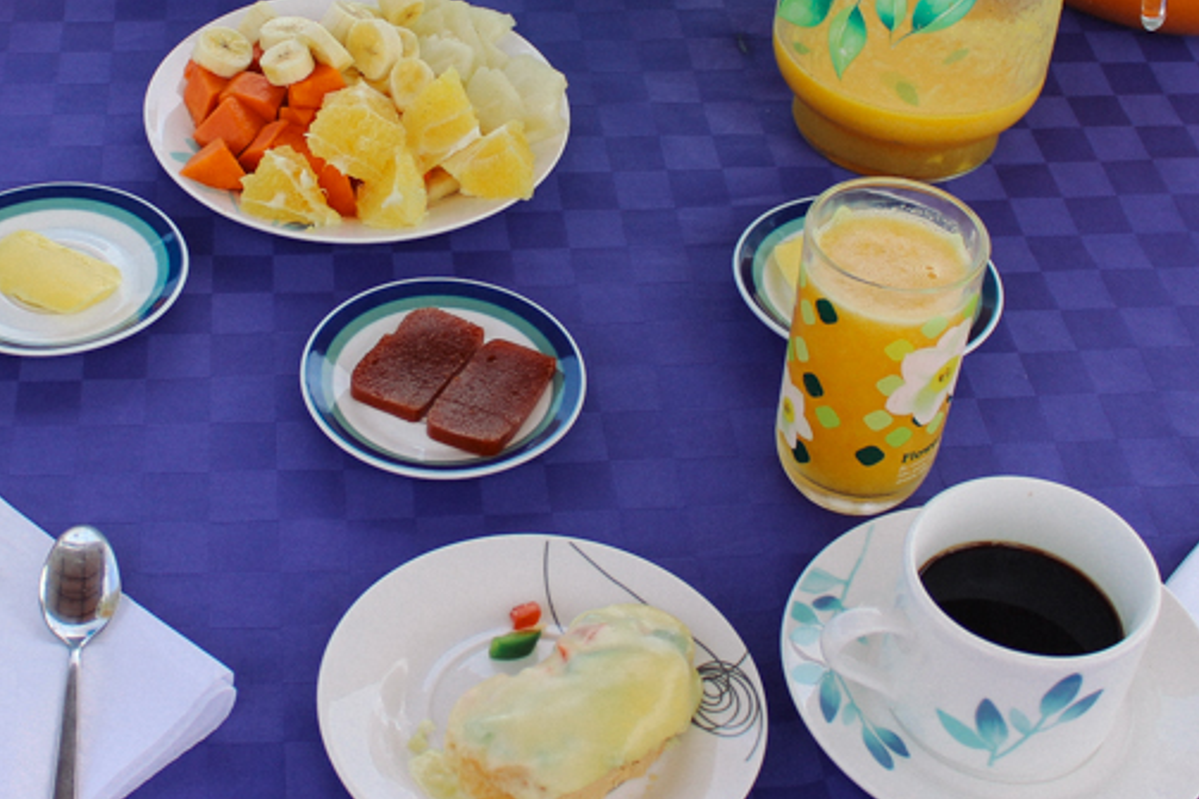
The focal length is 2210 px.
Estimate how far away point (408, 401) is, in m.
0.85
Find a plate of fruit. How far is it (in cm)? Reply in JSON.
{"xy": [358, 113], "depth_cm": 93.2}
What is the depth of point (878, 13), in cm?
92.6
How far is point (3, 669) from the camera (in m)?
0.77
